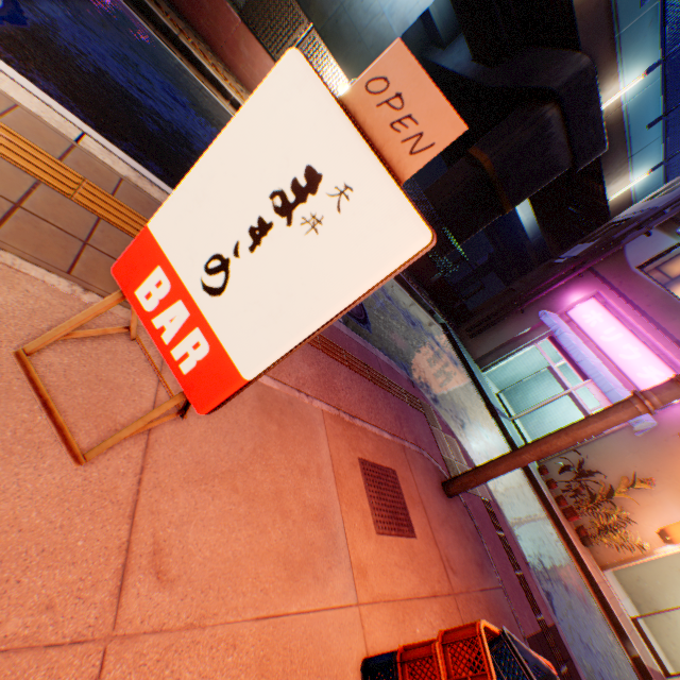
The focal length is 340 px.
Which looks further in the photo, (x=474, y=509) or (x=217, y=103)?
(x=217, y=103)

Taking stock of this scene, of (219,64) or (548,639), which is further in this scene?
(219,64)

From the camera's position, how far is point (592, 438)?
11719mm

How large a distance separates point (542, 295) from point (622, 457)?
22.1ft

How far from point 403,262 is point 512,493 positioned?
8.80 metres

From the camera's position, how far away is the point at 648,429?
10.8 m

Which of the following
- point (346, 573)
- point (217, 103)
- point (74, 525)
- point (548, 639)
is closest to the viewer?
point (74, 525)

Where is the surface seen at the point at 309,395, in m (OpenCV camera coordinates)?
(-0.28, 0.52, 3.17)

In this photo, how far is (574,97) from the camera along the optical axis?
12578mm

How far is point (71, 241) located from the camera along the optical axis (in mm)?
2072

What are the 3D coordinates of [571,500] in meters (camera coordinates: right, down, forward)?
(7.64, 5.32, 11.23)

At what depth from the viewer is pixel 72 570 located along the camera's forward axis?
4.12 ft

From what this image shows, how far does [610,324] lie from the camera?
1254 centimetres

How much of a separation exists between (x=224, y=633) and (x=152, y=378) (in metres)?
1.31

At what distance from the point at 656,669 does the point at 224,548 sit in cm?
1269

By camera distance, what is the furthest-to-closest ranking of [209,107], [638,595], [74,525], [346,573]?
[638,595]
[209,107]
[346,573]
[74,525]

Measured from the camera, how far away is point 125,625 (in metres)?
1.28

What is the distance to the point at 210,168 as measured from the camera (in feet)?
4.17

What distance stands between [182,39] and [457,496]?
994cm

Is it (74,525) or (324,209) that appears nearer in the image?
(324,209)

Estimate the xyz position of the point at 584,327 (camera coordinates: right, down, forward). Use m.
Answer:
(9.39, -0.47, 13.04)

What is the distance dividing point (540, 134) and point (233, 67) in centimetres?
1165

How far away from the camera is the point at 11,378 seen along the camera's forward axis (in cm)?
144
